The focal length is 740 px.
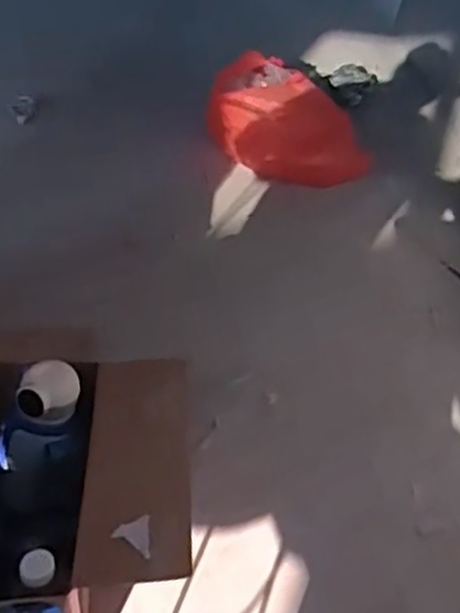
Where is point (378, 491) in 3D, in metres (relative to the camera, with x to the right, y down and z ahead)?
(0.223, 0.275, 1.141)

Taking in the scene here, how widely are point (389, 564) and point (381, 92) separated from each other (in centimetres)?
151.2

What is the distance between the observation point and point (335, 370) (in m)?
1.271

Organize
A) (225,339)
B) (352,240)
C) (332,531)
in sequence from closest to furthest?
(332,531) → (225,339) → (352,240)

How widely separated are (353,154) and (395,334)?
62.9 cm

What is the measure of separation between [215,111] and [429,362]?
75.4 centimetres

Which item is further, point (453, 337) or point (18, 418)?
point (453, 337)

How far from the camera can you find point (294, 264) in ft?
4.864

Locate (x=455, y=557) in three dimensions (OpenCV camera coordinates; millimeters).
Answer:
(318, 351, 1074)

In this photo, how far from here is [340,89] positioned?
2149mm

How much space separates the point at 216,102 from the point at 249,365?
26.76 inches

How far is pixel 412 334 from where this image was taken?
135.6 cm

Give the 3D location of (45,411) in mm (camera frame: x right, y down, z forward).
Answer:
(-211, 118, 893)

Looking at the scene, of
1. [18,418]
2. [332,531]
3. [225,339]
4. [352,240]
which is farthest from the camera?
[352,240]

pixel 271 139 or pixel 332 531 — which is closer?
pixel 332 531

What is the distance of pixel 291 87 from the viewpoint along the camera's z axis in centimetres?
177.2

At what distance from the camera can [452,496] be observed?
1.125m

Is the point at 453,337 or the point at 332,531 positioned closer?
the point at 332,531

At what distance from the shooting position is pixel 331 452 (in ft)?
3.895

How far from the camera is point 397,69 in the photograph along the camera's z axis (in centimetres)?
227.1

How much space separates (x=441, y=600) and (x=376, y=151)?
115.1 cm

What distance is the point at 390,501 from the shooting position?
3.707ft

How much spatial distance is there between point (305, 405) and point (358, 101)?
1.208 m
